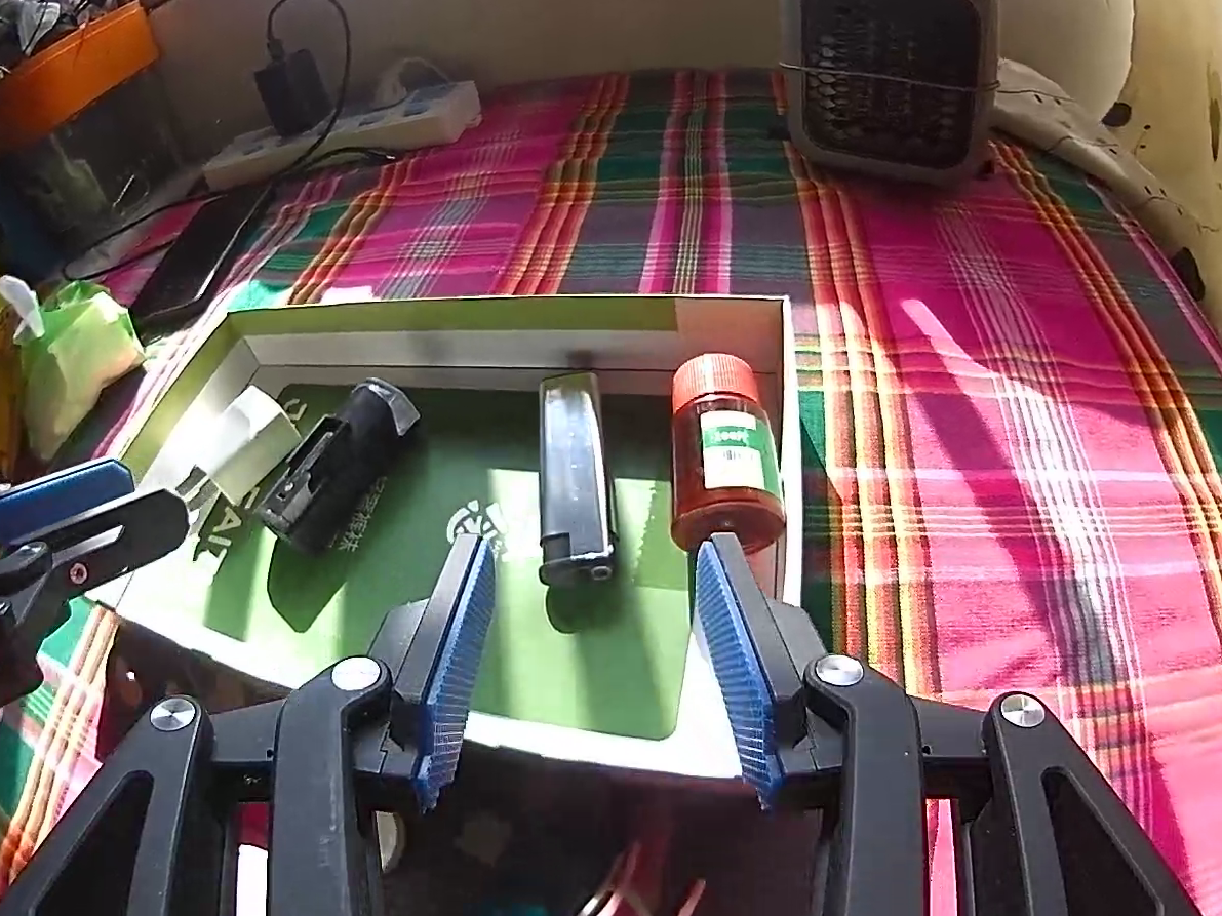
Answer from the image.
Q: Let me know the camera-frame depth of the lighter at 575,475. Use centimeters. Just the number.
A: 19.1
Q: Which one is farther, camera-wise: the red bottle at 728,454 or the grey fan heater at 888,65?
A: grey fan heater
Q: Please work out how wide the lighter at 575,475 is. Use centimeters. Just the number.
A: 2.1
